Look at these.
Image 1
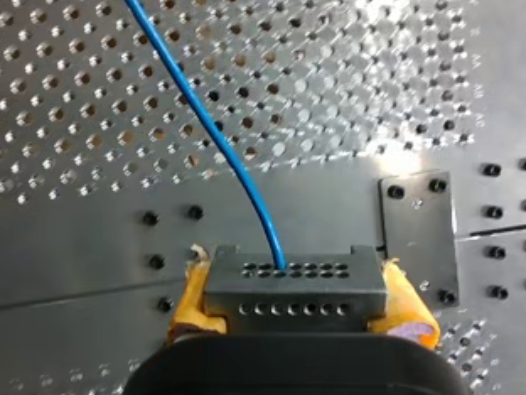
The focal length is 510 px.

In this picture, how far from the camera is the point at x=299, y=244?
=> The point at x=299, y=244 sits about 14.0 in away.
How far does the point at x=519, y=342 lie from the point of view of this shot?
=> It's about 14.7 in away.
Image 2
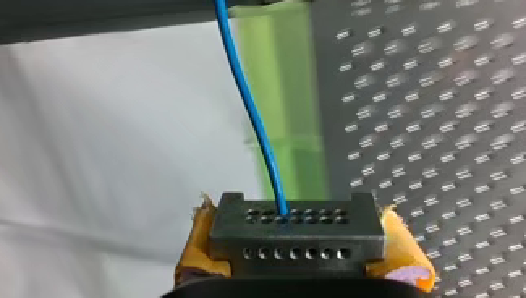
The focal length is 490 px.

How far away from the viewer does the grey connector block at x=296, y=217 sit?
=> Estimated at 4.7 in.
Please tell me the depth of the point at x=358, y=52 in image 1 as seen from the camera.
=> About 13.5 in.
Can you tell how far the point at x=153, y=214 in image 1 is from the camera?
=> Looks like 13.6 in.
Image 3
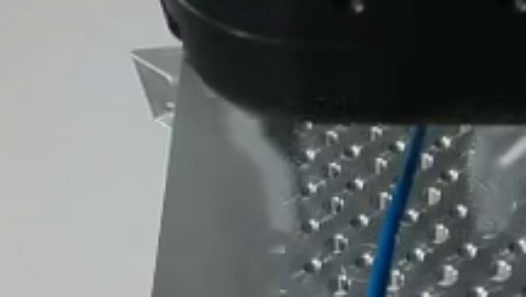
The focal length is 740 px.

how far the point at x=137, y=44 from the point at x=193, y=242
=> Estimated: 6.6 in.
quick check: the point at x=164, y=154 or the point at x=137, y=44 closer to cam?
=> The point at x=164, y=154 is closer to the camera.
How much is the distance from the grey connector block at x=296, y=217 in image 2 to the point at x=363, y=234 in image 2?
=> About 0.7 in apart.
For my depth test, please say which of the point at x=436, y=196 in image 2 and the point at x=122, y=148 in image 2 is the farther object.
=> It would be the point at x=122, y=148 in image 2.
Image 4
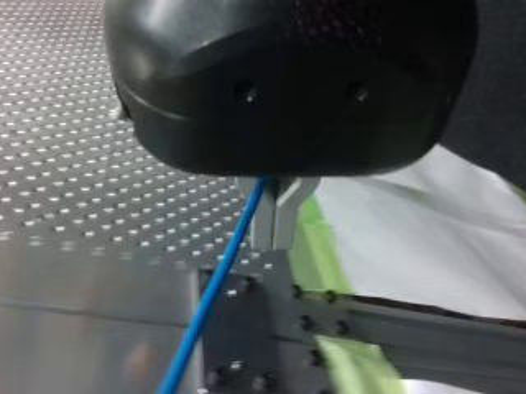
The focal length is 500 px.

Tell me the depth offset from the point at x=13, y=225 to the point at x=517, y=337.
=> Depth difference is 5.3 in.
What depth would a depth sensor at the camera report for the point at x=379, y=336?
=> Around 15.3 in.
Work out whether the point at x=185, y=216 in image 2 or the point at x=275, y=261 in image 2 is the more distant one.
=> Looks like the point at x=185, y=216 in image 2.
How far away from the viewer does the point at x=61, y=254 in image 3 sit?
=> 12.7 in from the camera.
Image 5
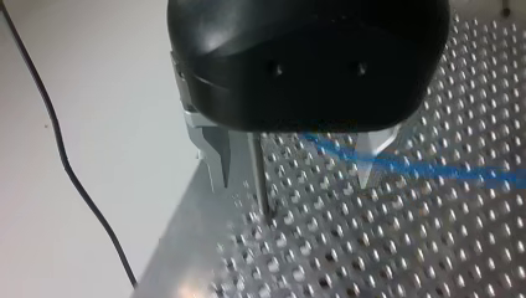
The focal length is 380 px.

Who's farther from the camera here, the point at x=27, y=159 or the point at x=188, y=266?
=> That's the point at x=27, y=159.
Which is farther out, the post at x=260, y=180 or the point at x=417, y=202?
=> The point at x=417, y=202 is the more distant one.
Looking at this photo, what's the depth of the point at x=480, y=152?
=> Approximately 13.0 in.
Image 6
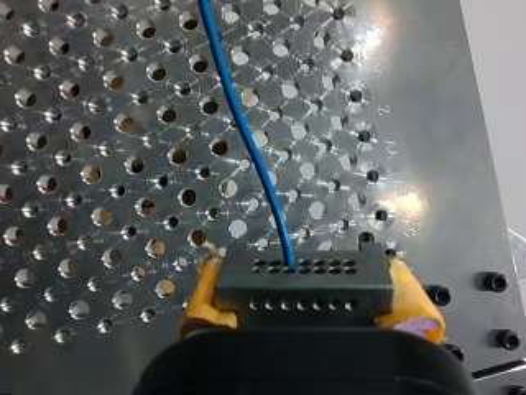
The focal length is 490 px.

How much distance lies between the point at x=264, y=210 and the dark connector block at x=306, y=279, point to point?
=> Just about 5.0 in.
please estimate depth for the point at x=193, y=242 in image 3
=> It's roughly 11.9 in from the lens.
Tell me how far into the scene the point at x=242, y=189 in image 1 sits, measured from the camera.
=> Roughly 13.7 in.
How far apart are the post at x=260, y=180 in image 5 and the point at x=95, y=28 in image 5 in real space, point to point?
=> Roughly 14.1 in.
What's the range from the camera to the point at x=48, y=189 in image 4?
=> Close to 14.6 in.
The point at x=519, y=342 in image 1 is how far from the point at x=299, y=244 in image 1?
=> I get 7.3 in.
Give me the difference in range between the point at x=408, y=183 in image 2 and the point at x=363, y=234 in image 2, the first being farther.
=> My estimate is 8.1 in.
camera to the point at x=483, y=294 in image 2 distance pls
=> 12.7 in or so.
